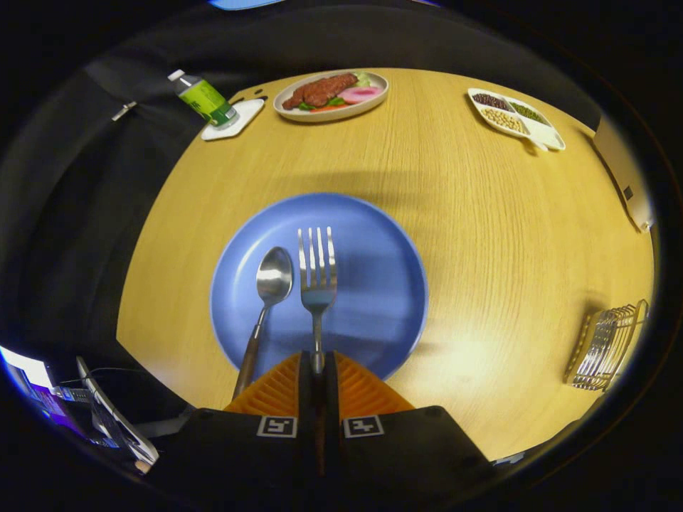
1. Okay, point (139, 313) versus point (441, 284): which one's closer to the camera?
Point (441, 284) is closer to the camera.
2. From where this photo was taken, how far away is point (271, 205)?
22.4 centimetres.
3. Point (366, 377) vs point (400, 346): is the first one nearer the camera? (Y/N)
Y
